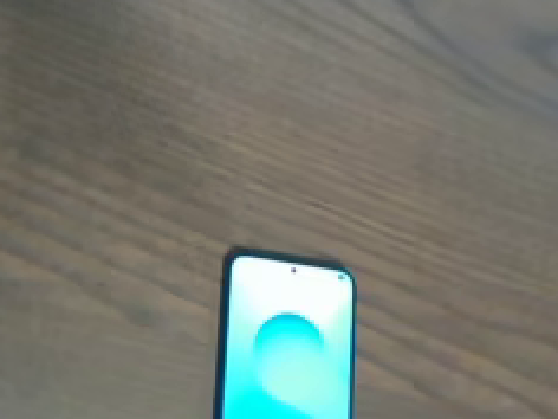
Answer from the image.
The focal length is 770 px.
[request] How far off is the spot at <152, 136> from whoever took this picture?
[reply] Roughly 39.6 cm from the viewpoint.
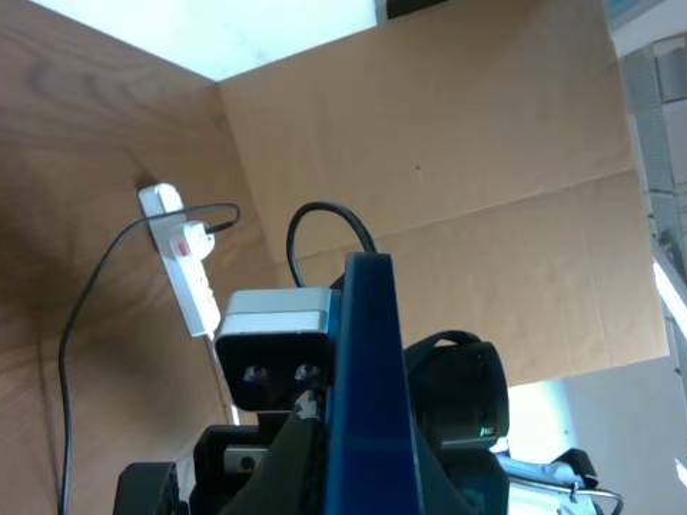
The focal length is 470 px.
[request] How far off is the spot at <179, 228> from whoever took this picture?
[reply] Roughly 58.7 cm from the viewpoint.
